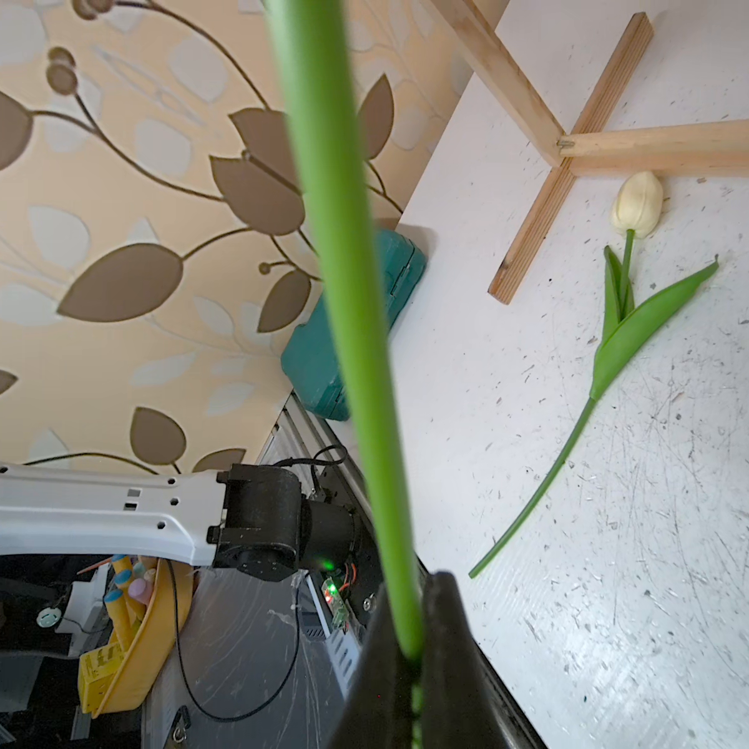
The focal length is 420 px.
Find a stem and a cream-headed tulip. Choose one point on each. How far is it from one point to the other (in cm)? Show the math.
Stem: at (590, 404), depth ≈ 30.7 cm
Cream-headed tulip: at (636, 209), depth ≈ 30.3 cm
Offset across the image ≈ 13.5 cm
Depth offset = 30.7 − 30.3 = 0.4 cm
Total distance = √(offset across the image² + depth offset²) = √(13.5² + 0.4²) = 13.5 cm
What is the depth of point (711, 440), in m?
0.25
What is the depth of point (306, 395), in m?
0.55
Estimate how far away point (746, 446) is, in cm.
23.5
